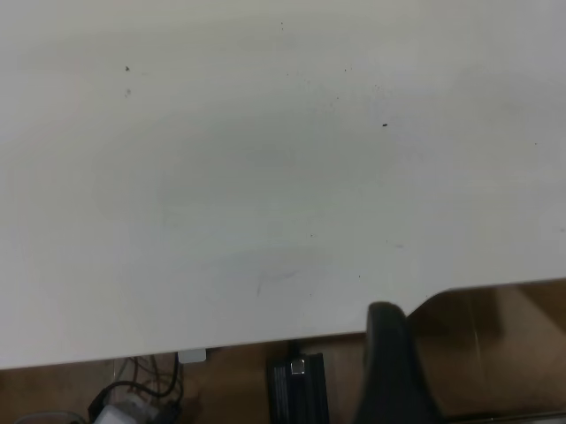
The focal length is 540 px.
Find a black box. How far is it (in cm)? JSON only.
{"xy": [295, 388], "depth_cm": 120.4}
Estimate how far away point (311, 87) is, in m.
0.443
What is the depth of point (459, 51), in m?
0.450
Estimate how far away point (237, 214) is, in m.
0.419
